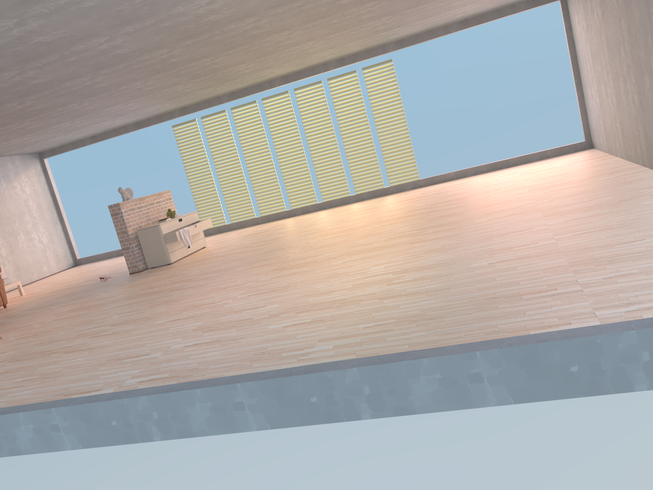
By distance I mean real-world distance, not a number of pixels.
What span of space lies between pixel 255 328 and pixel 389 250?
6.04 feet

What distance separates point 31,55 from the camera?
16.2ft

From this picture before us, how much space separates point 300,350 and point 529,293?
51.4 inches

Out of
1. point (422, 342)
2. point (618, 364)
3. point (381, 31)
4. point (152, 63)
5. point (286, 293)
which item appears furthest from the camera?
point (381, 31)

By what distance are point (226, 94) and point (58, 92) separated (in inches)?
159

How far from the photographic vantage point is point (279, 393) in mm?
2472

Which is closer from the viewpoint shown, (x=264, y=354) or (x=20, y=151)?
(x=264, y=354)

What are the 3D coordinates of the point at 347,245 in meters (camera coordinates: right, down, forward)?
(0.22, 0.00, 6.07)

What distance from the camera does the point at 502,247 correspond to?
4.25 meters

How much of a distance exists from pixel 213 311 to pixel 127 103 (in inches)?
207

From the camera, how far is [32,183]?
451 inches

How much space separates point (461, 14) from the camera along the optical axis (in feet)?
27.8

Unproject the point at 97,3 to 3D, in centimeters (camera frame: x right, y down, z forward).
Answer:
(-167, -176, 412)

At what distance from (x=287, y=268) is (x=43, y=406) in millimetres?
3016

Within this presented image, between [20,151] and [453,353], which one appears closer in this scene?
[453,353]

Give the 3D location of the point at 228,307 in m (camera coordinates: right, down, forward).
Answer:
(-0.80, 0.51, 4.63)

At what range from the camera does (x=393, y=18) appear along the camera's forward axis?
24.5ft

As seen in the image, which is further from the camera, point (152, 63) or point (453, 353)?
point (152, 63)

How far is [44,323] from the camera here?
614 centimetres

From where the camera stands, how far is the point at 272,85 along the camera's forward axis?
10122mm

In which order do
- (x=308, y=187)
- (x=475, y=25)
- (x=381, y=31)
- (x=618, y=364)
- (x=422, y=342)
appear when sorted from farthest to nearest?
(x=308, y=187), (x=475, y=25), (x=381, y=31), (x=422, y=342), (x=618, y=364)

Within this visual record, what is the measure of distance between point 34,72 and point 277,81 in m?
5.12

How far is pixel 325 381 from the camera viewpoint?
2398 mm
